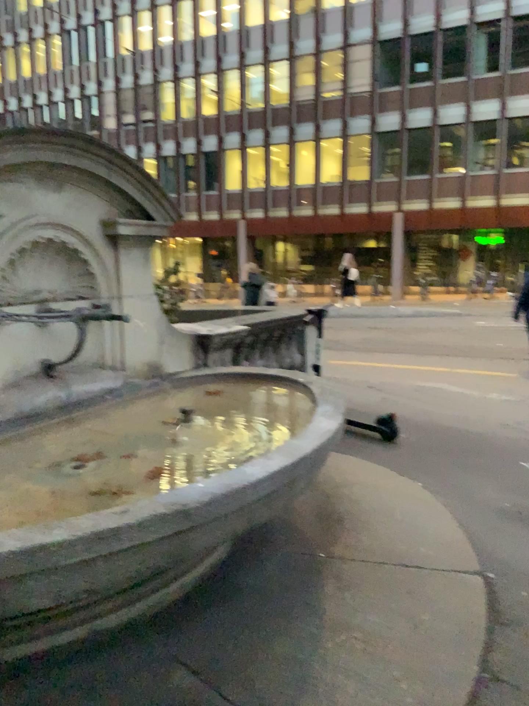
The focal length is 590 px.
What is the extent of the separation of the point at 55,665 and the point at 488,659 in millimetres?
1704

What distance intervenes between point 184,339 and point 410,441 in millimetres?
2116

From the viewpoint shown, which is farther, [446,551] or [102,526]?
[446,551]

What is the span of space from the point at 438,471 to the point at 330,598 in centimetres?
184

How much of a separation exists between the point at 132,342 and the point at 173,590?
1627 millimetres

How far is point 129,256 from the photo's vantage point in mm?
3623

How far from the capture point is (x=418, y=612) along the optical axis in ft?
8.59

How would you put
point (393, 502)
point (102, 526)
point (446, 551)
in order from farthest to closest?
point (393, 502)
point (446, 551)
point (102, 526)

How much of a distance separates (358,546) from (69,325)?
2026 millimetres

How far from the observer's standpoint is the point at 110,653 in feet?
7.73

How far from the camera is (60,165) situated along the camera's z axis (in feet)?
10.1

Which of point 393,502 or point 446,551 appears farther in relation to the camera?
point 393,502

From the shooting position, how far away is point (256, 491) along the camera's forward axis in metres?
2.29

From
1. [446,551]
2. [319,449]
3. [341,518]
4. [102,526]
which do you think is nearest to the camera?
[102,526]

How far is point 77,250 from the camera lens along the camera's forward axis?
3318 millimetres

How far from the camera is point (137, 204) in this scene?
3.56m

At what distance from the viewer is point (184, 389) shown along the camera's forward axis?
4168 mm

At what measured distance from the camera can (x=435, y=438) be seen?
16.4ft

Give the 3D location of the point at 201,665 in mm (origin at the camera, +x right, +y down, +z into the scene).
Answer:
(-243, 1247, 2295)

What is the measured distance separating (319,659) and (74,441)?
1807 millimetres

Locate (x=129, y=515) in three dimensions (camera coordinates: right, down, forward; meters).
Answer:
(-0.43, 0.55, 1.88)

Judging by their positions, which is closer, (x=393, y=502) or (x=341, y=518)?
(x=341, y=518)

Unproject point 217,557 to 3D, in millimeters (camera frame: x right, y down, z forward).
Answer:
(-234, 1082, 3004)
